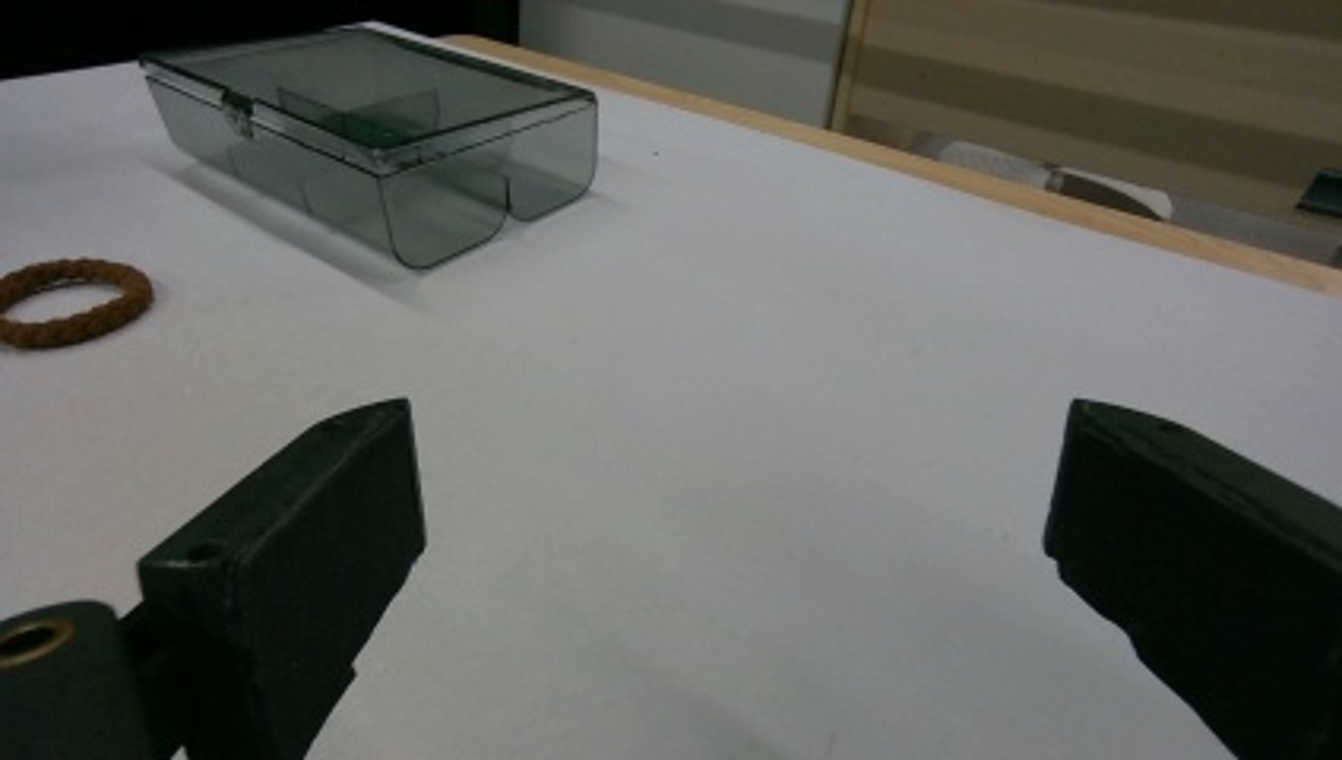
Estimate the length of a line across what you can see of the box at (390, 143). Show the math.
Physical size ≈ 21.7 cm
Endpoints: (139, 64), (571, 201)
Size in the image = √((571 − 139)² + (201 − 64)²) = 453 px
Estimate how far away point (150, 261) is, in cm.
27.7
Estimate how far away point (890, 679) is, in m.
0.154
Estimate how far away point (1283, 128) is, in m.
1.038
